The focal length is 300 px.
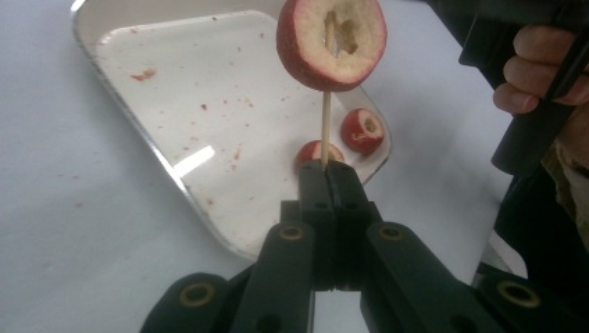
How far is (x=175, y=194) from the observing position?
0.136m

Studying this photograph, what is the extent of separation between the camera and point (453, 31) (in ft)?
1.449

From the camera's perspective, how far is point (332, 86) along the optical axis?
0.074 meters

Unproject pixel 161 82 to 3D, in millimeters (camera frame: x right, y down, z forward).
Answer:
(-67, -43, 152)

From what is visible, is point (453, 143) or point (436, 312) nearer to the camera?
point (436, 312)

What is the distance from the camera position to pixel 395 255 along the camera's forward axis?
62 mm

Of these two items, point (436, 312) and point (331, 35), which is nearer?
point (436, 312)

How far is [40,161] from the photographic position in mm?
114

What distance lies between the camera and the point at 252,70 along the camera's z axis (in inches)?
7.42

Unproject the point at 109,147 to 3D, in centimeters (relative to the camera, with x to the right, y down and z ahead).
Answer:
(-8.0, -0.8, 12.9)

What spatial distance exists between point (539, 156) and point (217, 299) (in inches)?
9.19

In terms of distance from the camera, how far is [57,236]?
10.8cm

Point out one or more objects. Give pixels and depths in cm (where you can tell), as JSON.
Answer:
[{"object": "thin wooden skewer", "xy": [324, 128]}, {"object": "metal tray", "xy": [167, 163], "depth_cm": 12.6}]

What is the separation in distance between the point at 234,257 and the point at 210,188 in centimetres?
3.4

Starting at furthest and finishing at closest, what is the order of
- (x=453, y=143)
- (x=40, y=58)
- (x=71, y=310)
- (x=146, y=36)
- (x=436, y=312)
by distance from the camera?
(x=453, y=143), (x=146, y=36), (x=40, y=58), (x=71, y=310), (x=436, y=312)

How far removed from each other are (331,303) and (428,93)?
24.9 cm

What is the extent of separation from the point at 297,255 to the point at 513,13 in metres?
0.113

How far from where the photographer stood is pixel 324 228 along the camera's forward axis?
0.078 m
